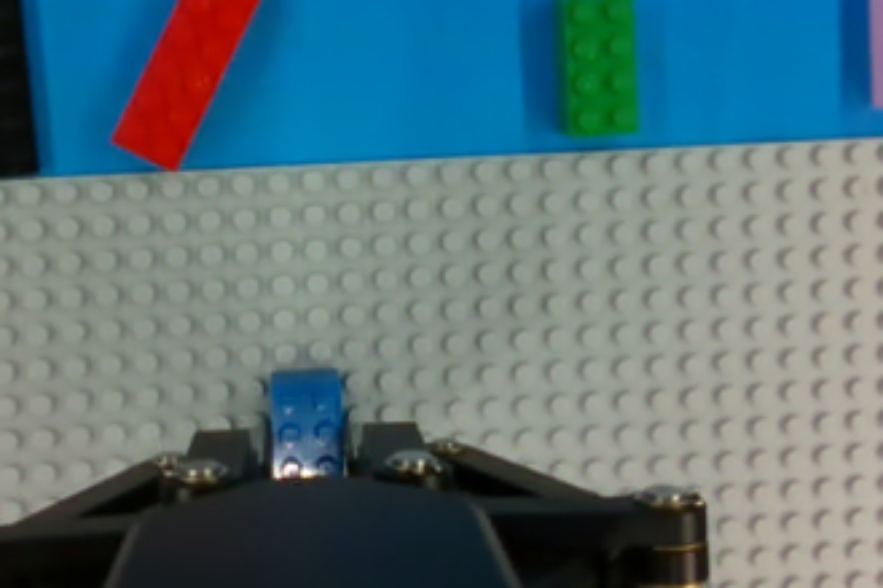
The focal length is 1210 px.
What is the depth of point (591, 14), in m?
0.271
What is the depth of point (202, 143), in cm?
27.6
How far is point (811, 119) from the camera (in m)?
0.284
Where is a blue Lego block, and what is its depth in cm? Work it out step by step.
Position in the image: (304, 390)
Edge pixels: (273, 424), (345, 422)
Span in pixels = √((345 - 273)² + (424 - 422)²) = 72 px
Actual span ≈ 1.6 cm
Depth = focal length × actual span / span in pixels = 1210 × 1.6 / 72 = 26.9 cm
